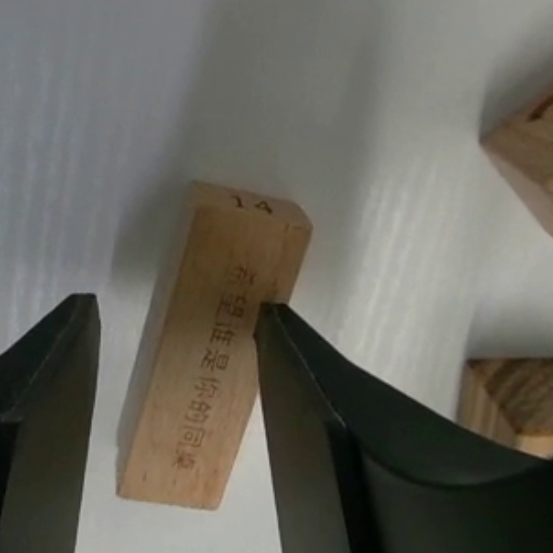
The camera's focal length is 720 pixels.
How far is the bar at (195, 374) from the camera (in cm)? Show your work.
Physical size ≈ 7.4 cm
Endpoints: (153, 502), (257, 193)
Apparent size = sqrt((257 - 153)^2 + (502 - 193)^2) = 326 px
Depth = focal length * physical size / apparent size = 720 * 7.4 / 326 = 16.3 cm
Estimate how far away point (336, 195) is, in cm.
15.5
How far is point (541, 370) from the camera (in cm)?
16.3
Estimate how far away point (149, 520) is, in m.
0.185
